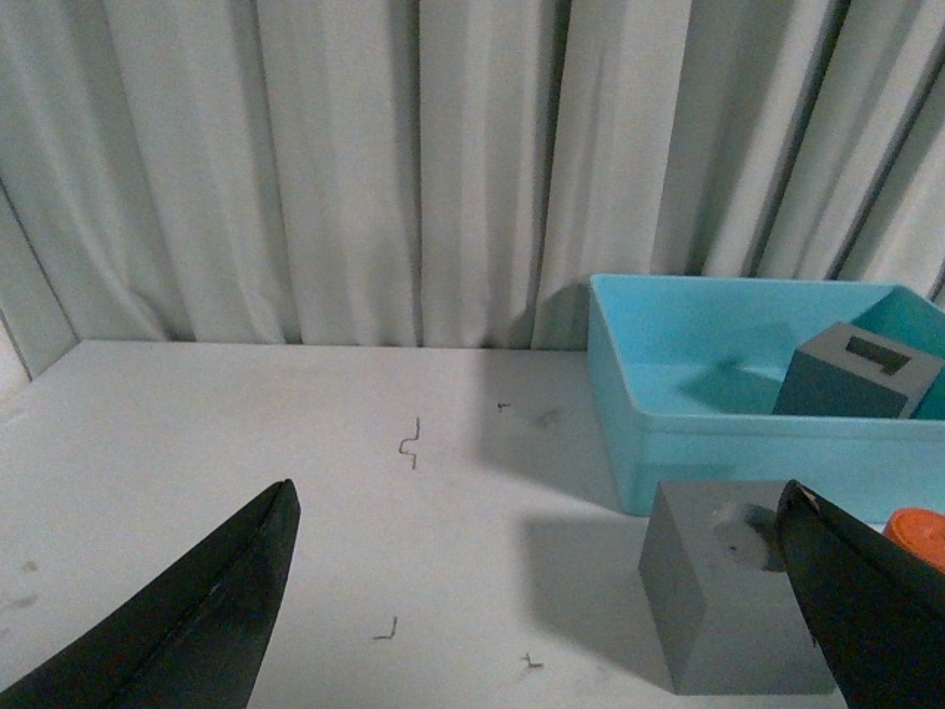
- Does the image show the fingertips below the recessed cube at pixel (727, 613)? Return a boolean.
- False
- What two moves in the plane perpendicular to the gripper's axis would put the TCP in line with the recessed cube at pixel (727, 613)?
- Right: 11.8 cm and down: 18.3 cm
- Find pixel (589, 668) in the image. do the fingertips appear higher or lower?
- Higher
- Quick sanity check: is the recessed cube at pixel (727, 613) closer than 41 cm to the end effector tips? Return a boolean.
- True
